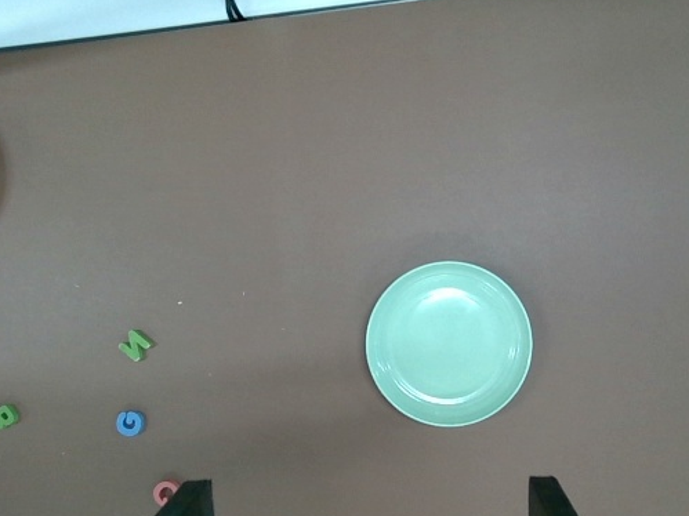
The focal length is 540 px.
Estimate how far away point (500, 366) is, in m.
0.649
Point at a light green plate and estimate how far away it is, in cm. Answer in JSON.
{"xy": [449, 344], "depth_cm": 65.5}
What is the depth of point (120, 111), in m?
0.665
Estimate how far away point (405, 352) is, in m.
0.656
